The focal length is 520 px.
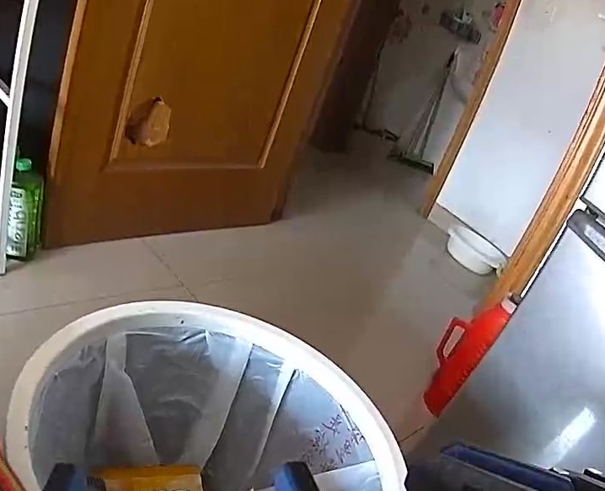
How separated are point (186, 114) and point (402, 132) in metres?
2.498

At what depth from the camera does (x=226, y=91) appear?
1.273 m

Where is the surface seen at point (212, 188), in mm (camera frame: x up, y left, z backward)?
(161, 243, -1421)

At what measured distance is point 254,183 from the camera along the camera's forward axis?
1.535 m

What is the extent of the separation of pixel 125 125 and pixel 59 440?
3.109 ft

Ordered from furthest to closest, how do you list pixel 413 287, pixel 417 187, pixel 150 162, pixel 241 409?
pixel 417 187 → pixel 413 287 → pixel 150 162 → pixel 241 409

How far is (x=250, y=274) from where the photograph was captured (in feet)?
4.555

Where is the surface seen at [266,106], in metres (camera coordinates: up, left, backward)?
(0.386, 0.085, -1.405)

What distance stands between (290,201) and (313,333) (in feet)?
2.625

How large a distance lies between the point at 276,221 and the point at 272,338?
139.5 centimetres

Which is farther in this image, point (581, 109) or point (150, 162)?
point (581, 109)

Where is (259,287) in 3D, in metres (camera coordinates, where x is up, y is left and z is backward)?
(-0.110, 0.111, -1.351)

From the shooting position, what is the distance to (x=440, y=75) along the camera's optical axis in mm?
3537

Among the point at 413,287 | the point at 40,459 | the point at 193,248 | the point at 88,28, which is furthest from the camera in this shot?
the point at 413,287

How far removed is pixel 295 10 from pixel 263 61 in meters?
0.168

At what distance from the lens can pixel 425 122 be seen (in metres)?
3.642

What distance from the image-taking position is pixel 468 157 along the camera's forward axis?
7.845 ft

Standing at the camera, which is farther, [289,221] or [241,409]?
[289,221]

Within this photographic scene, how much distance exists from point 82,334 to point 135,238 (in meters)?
1.075

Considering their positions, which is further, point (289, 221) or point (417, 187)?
point (417, 187)

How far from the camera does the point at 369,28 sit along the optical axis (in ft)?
8.823

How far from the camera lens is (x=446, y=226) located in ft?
8.248

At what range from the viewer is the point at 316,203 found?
6.821 feet
